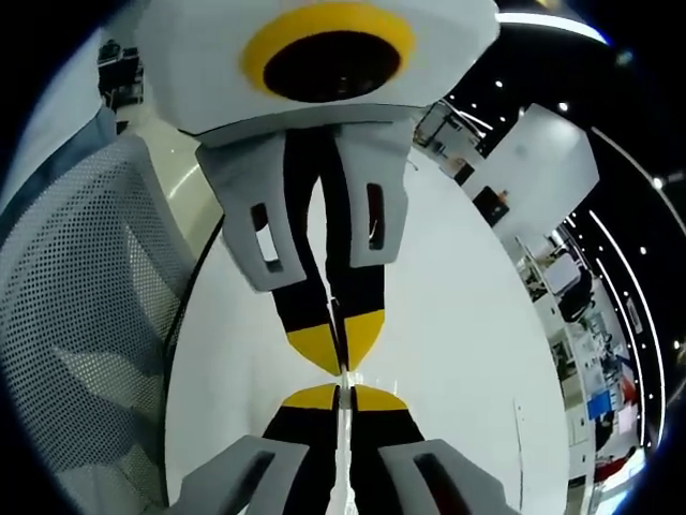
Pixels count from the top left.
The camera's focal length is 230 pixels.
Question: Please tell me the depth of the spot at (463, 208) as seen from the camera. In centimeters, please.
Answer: 98.2 centimeters

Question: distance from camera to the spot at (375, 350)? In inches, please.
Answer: 10.3 inches

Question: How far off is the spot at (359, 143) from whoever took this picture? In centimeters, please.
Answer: 6.8 centimeters

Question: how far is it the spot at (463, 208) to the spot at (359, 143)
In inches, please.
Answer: 44.2 inches

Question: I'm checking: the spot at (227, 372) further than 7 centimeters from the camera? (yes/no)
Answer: Yes

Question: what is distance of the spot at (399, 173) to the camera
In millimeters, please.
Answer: 77 millimeters

